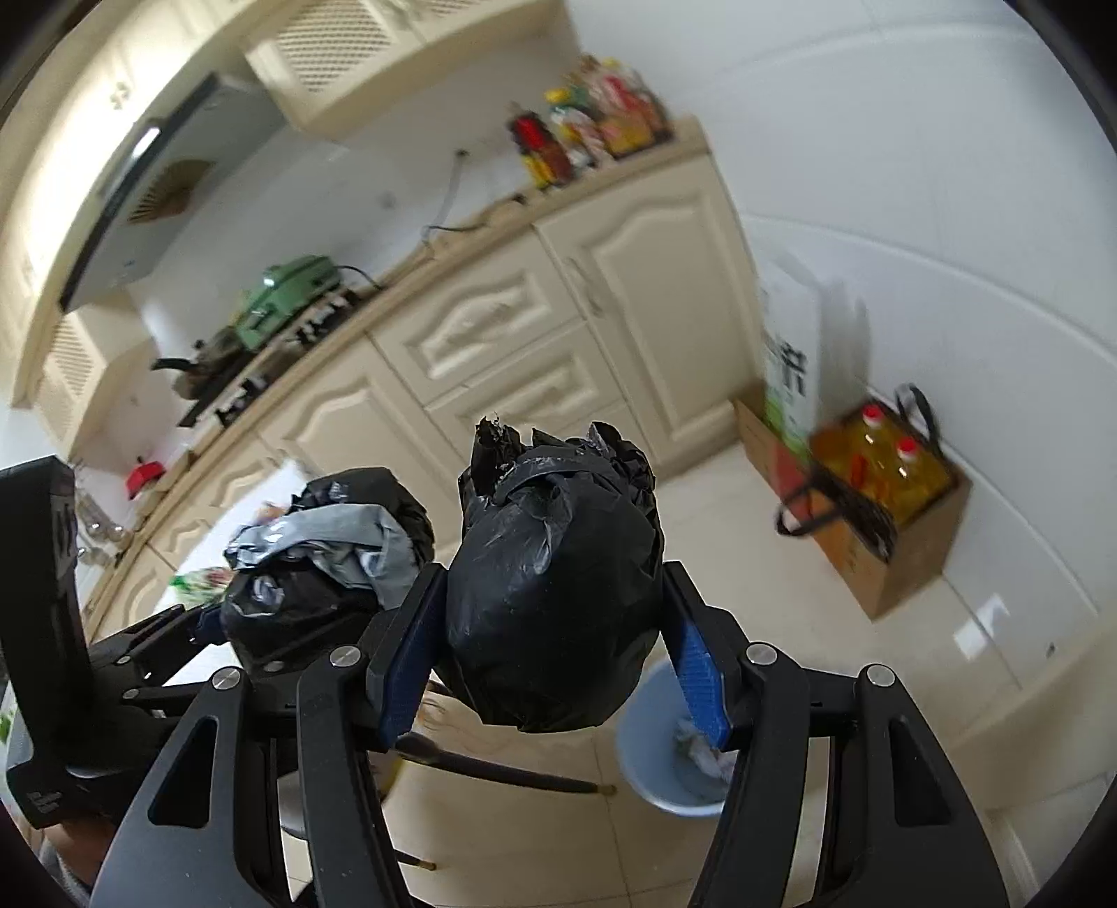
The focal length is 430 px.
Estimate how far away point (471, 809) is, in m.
0.666
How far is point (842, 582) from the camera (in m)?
0.683
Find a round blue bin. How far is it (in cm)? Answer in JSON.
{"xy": [657, 762], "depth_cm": 52.2}
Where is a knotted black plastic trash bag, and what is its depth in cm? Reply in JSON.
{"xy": [556, 594], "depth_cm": 8.9}
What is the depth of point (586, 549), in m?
0.091
